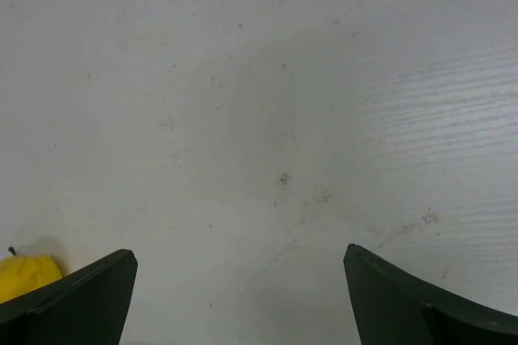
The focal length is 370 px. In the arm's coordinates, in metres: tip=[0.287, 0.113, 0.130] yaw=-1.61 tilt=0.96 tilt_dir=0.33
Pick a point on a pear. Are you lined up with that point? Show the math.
Pear: at (21, 276)
Spot straight below the gripper: (320, 235)
Offset right in the image ≈ -0.258 m
Offset up in the image ≈ -0.038 m
Image right, in the arm's axes = (cos(yaw), sin(yaw)) = (cos(-1.61), sin(-1.61)) = (-0.039, -0.999)
Image up, in the arm's axes = (-sin(yaw), cos(yaw)) = (0.999, -0.039)
Move = offset right * image right + offset up * image up = -0.258 * (-0.039, -0.999) + (-0.038) * (0.999, -0.039) = (-0.028, 0.259) m
New position = tip + move = (0.287, 0.113) + (-0.028, 0.259) = (0.259, 0.372) m
Length of the move = sqrt((-0.028)^2 + 0.259^2) = 0.261 m
Lined up (within 0.02 m)? 0.261 >= 0.02, so no
